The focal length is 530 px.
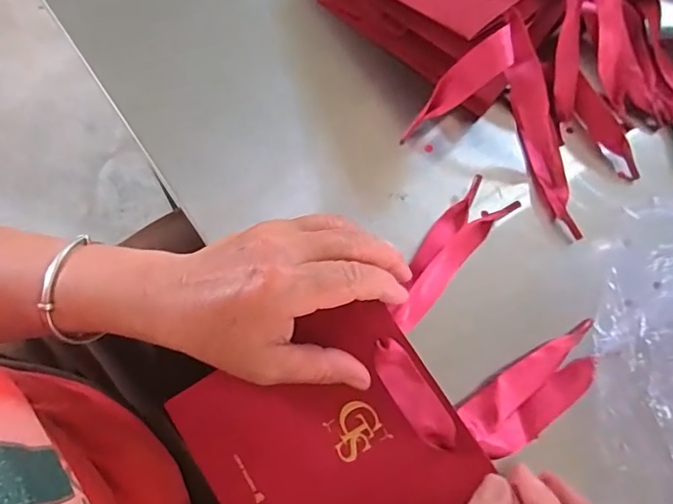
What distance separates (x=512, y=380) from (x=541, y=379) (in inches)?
0.66

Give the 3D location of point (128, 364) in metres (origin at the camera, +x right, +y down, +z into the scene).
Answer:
(-0.166, 0.090, 0.403)

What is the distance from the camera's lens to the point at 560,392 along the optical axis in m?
0.31

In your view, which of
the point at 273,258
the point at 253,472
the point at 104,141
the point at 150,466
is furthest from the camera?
the point at 104,141

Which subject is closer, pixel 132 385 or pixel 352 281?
pixel 352 281

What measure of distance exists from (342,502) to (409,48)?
285 mm

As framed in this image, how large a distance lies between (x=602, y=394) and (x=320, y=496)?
171mm

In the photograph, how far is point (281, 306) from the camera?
0.836 ft

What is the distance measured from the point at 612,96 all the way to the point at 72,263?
362 mm

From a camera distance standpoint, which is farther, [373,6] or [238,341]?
[373,6]

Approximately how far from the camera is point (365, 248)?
11.22 inches

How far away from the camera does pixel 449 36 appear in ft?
1.05

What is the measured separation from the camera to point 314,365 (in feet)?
0.90

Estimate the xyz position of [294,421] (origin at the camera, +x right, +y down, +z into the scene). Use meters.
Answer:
(-0.025, 0.097, 0.295)

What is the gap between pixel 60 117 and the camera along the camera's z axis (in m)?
1.20

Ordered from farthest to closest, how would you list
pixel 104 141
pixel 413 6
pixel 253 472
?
1. pixel 104 141
2. pixel 413 6
3. pixel 253 472

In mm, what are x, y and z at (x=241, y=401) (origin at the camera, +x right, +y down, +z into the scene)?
(-56, 87, 298)

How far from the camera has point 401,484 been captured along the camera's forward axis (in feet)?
0.93

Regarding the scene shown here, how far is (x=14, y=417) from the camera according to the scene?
242 mm

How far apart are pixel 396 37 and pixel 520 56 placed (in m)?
0.08

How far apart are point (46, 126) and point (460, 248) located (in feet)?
3.88

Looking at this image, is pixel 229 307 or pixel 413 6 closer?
pixel 229 307

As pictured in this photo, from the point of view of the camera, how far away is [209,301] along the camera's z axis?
0.27 m
